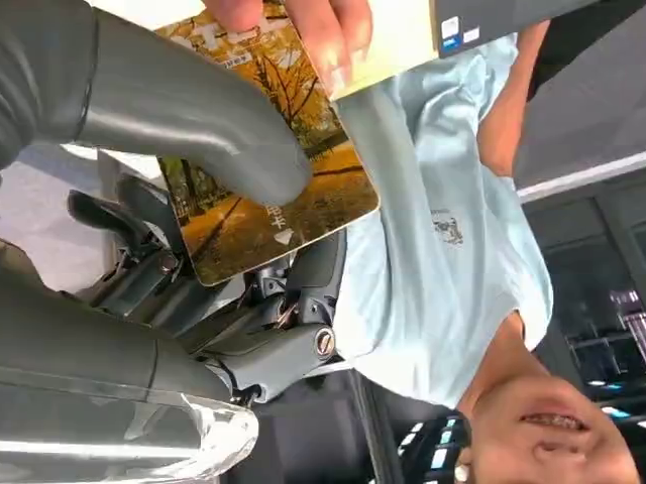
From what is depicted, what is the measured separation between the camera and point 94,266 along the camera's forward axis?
8.626 feet

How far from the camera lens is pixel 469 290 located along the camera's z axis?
523mm

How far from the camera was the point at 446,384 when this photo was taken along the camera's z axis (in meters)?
0.508

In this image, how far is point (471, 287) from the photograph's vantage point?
20.63 inches

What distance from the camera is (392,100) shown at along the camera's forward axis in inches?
22.18

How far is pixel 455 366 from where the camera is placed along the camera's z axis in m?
0.507

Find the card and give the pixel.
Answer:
(280, 218)

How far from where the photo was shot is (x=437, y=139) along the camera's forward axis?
1.976ft

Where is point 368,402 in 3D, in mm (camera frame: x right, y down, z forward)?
(314, 1123, 3057)

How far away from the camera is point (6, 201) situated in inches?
71.64
